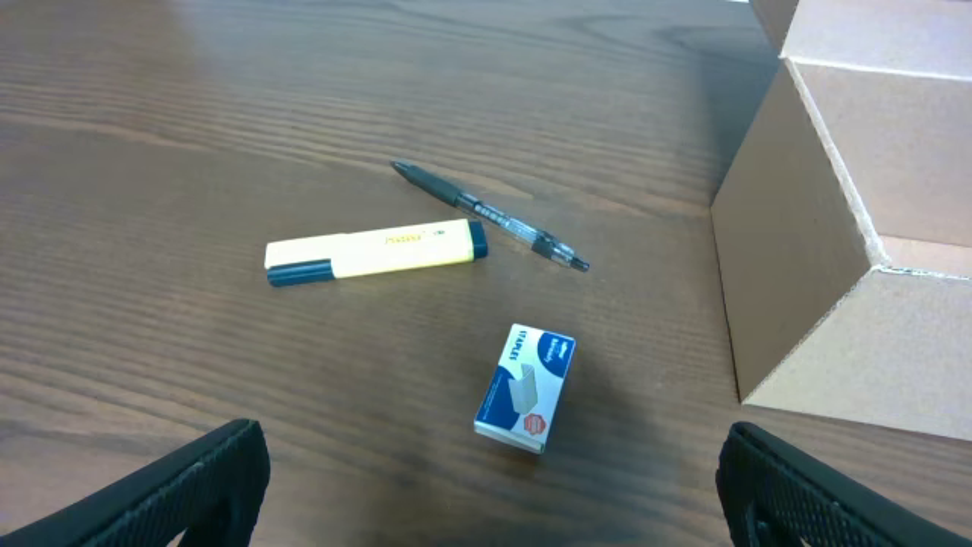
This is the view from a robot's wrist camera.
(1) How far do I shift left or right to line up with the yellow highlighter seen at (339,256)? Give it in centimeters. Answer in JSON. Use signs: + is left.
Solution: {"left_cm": 7.8}
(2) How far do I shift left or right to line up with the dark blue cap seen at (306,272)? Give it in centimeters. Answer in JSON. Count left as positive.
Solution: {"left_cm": 9.5}
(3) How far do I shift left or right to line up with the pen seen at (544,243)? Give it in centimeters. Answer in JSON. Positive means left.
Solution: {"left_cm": -3.1}
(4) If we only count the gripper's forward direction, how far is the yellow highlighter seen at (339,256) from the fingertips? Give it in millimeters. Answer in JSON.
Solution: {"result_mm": 165}
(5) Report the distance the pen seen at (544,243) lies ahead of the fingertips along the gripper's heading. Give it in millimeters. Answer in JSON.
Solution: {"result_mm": 187}
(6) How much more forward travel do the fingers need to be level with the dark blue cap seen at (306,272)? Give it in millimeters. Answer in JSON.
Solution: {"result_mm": 160}
